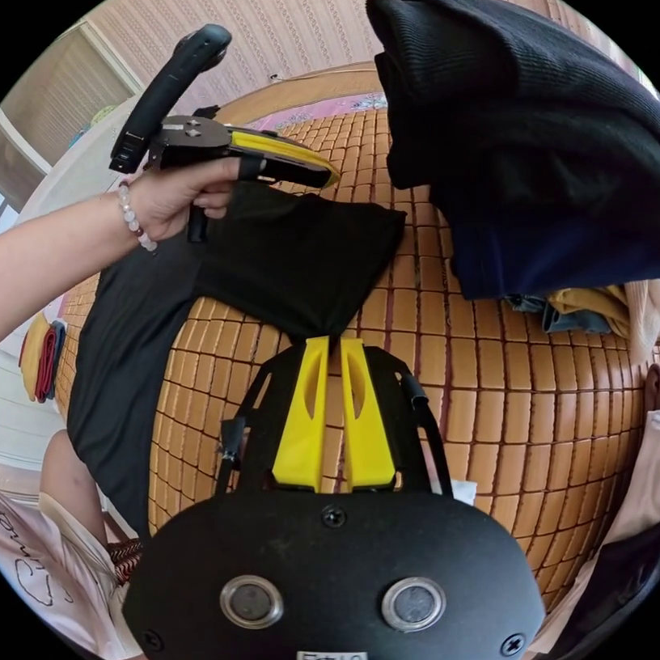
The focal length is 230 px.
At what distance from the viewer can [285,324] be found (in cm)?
20.4

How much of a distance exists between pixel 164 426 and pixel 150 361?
0.285ft

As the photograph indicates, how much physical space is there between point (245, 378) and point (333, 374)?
0.280 feet

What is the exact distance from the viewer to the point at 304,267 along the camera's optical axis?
8.80 inches

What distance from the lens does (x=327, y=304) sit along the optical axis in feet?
0.655

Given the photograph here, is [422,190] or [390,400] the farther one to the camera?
[422,190]

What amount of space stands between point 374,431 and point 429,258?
6.92 inches

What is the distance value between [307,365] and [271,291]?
0.147 m

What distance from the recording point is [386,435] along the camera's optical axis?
0.066 metres

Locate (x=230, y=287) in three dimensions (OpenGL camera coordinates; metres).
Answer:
(-0.114, 0.049, -0.244)

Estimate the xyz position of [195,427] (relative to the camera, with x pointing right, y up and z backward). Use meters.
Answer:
(-0.143, -0.101, -0.202)

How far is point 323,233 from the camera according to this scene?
234 mm

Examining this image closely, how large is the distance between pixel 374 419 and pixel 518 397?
141 millimetres

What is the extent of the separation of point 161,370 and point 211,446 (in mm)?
121

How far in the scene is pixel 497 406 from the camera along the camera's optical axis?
134mm

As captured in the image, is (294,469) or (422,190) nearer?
(294,469)

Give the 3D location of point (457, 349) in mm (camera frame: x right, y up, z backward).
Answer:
(98, -15, -157)

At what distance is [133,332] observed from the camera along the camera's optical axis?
275mm

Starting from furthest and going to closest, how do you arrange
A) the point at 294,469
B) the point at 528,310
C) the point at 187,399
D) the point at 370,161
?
the point at 370,161 > the point at 187,399 > the point at 528,310 > the point at 294,469

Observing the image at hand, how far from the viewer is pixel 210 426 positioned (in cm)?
19.8

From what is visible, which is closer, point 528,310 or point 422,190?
point 528,310

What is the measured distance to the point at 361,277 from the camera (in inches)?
7.89

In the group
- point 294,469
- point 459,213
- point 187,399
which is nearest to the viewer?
point 294,469
